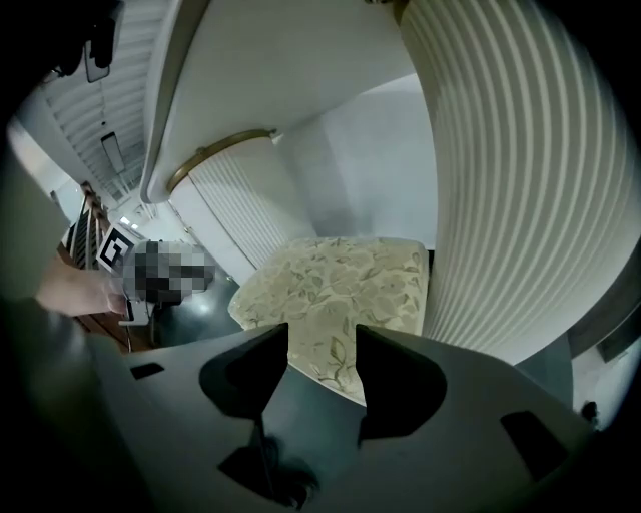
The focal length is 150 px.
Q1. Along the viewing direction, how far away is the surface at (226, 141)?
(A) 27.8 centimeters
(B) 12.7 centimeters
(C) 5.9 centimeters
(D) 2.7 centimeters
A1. A

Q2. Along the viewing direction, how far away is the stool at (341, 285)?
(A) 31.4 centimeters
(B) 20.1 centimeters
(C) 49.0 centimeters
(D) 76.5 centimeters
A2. B

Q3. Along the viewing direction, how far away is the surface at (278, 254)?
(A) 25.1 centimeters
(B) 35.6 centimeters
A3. B

